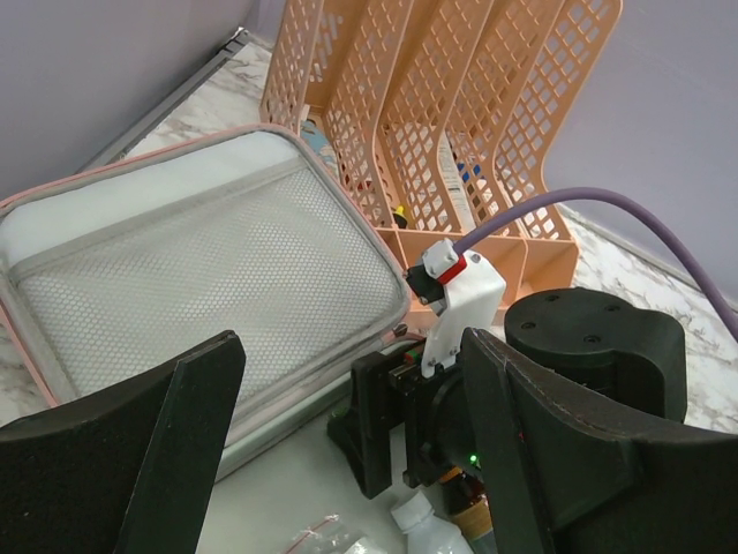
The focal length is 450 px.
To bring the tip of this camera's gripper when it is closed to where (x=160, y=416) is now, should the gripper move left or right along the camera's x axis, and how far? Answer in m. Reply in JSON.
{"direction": "left", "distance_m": 0.036}

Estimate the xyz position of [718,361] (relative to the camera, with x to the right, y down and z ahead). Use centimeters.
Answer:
(52.0, 11.8, 67.2)

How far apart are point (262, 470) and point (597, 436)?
0.326 metres

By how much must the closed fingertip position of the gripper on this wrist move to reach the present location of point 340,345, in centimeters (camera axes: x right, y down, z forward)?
(-1.6, 2.7, 18.0)

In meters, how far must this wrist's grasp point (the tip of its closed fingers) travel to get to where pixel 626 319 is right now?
0.123

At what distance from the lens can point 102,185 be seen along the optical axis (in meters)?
0.324

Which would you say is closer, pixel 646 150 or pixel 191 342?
pixel 191 342

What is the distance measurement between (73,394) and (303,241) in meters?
0.183

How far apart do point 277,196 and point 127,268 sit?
0.407 feet

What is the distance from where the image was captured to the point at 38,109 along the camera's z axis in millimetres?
365

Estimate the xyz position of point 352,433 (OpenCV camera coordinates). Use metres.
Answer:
(-0.015, 0.108, 0.325)

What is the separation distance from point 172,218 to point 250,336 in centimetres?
10.4

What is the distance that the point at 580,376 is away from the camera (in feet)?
0.605

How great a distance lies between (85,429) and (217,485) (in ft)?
0.963

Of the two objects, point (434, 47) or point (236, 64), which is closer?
point (434, 47)

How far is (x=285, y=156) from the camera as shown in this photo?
39.0cm

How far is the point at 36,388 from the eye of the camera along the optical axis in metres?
0.319

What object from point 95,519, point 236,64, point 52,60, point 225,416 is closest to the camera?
point 95,519

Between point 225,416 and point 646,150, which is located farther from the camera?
point 646,150

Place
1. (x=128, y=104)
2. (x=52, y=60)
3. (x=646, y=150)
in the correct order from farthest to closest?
(x=646, y=150) → (x=128, y=104) → (x=52, y=60)

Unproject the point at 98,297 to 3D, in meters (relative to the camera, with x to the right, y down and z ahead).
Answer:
(-0.179, 0.009, 0.292)

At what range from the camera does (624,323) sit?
18.9 cm

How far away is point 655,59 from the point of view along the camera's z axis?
567 millimetres

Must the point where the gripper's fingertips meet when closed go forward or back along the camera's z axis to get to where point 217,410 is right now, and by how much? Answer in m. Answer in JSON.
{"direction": "back", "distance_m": 0.026}

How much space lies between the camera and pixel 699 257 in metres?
0.761

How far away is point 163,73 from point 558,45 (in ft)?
1.548

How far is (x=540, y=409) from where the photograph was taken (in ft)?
0.276
